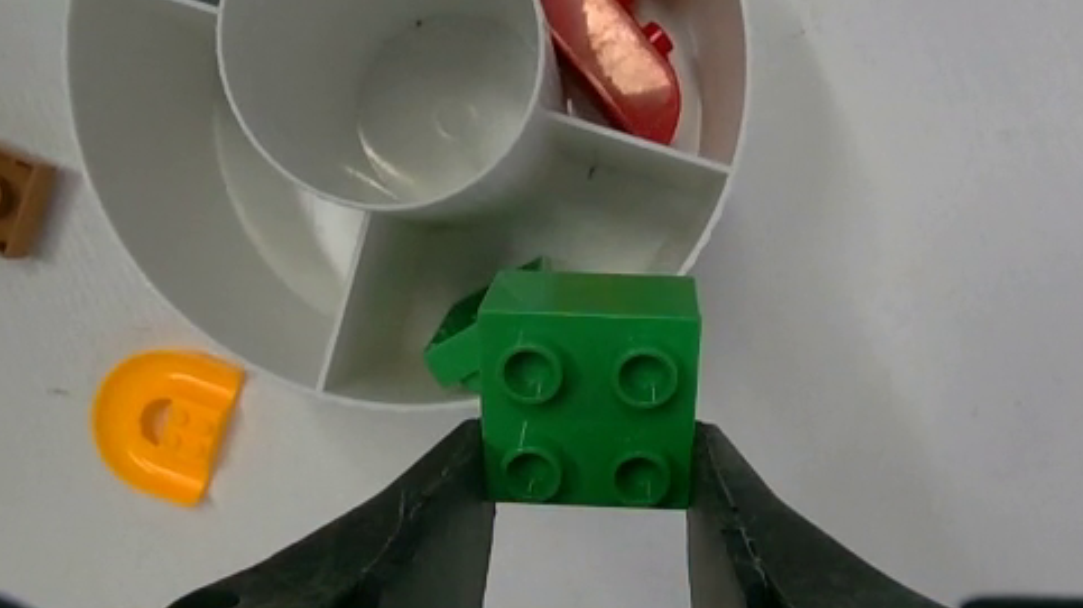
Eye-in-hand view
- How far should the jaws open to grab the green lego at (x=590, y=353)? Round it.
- That'd be about 3 cm.
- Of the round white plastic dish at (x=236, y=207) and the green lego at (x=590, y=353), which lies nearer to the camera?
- The green lego sits closer.
